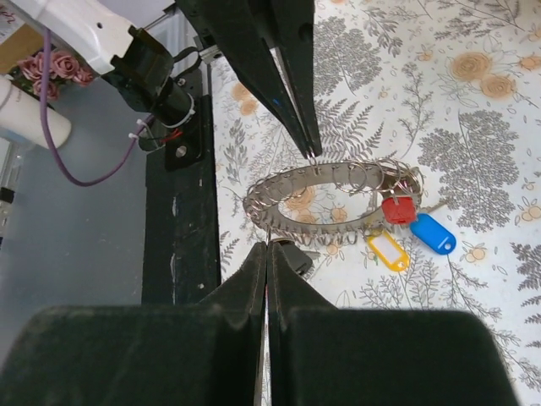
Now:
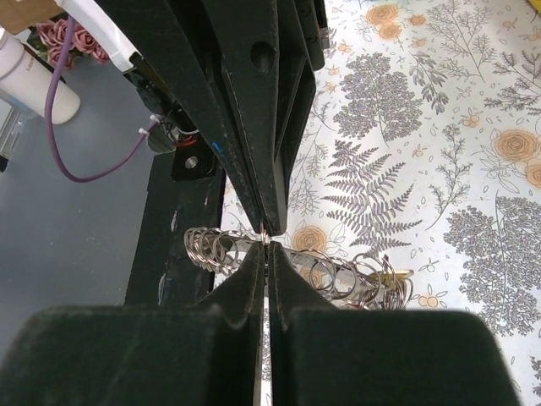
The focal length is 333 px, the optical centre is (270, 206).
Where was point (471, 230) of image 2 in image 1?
[441, 149]
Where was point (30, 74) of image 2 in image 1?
[21, 105]
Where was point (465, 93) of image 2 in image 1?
[416, 32]
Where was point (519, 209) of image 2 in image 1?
[480, 120]
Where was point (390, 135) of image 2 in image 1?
[355, 85]
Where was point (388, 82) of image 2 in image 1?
[346, 40]
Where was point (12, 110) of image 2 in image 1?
[10, 146]
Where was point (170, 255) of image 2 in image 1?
[176, 237]
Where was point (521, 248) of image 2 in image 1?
[487, 153]
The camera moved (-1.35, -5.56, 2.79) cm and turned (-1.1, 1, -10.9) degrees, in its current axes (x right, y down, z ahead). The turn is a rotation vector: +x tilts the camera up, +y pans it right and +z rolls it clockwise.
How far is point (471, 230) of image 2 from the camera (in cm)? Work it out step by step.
Match in image 1: (441, 149)
Lens distortion: small
Without the rotation = (441, 149) rotated by (1.1, -1, 10.9) degrees = (442, 176)
Parallax in y = 176 - 230 = -54 px
Pixels from centre = 176 - 206 = -30 px
Depth = (focal length * move down - pixels from centre * move ahead) / parallax = (333 * (-5.56) - (-30) * 2.79) / (-54) = (-1851.48 - (-83.7)) / (-54) = -1767.78 / (-54) = 32.7 cm
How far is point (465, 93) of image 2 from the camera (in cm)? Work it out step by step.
Match in image 1: (416, 32)
Lens distortion: small
Without the rotation = (416, 32) rotated by (1.1, -1, 10.9) degrees = (441, 56)
Parallax in y = 56 - 93 = -37 px
Pixels from centre = 56 - 206 = -150 px
Depth = (focal length * move down - pixels from centre * move ahead) / parallax = (333 * (-5.56) - (-150) * 2.79) / (-37) = (-1851.48 - (-418.5)) / (-37) = -1432.98 / (-37) = 38.7 cm
